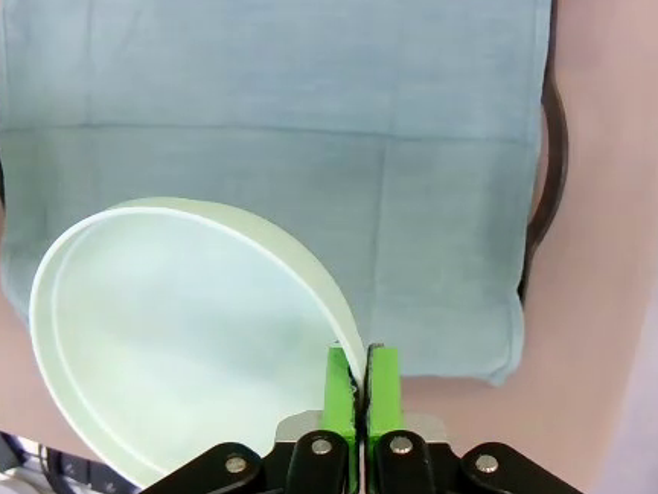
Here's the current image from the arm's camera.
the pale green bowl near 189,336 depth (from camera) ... 17.5 centimeters.
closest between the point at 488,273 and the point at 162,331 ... The point at 162,331.
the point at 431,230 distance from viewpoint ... 36.9 centimeters.
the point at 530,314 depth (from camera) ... 38.2 centimeters.
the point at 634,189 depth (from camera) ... 35.0 centimeters.
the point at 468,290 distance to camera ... 37.5 centimeters.
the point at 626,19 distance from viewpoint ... 32.1 centimeters.
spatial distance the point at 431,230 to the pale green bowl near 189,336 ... 22.8 centimeters.
